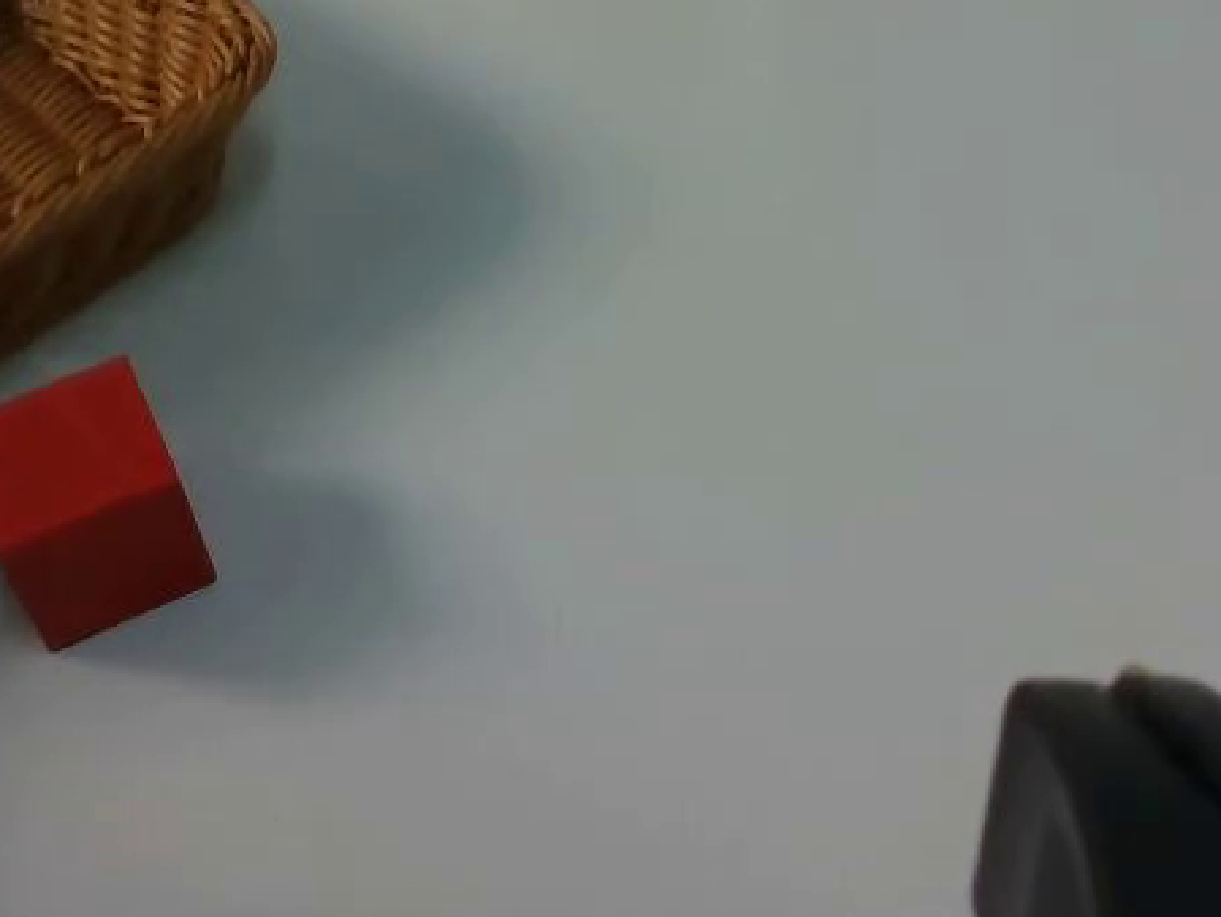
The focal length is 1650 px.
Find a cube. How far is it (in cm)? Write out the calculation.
Position in the image: (85, 500)
Edges: (33, 388), (129, 619)
Apparent span = sqrt((129 - 33)^2 + (619 - 388)^2) = 250 px
Actual span ≈ 6.8 cm
Depth = focal length * actual span / apparent span = 1650 * 6.8 / 250 = 44.9 cm
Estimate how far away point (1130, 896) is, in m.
0.089
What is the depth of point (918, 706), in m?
0.420
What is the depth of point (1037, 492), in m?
0.460
